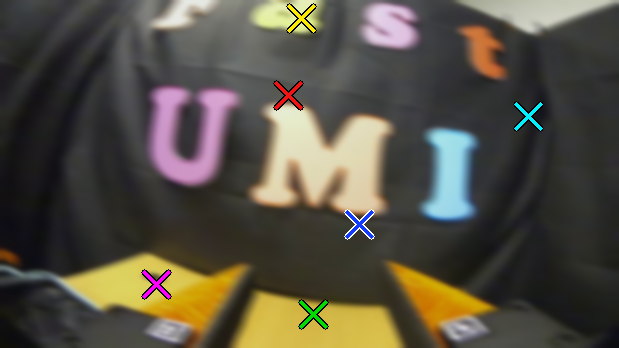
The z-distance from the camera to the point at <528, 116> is 68.3 cm.
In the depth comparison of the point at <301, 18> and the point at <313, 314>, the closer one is the point at <313, 314>.
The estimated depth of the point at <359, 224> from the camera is 68.2 cm.
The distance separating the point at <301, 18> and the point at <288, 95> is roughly 35.5 cm.
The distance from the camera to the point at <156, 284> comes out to 56.3 cm.
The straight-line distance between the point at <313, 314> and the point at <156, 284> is 45.7 cm.
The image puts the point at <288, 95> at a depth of 69.4 cm.
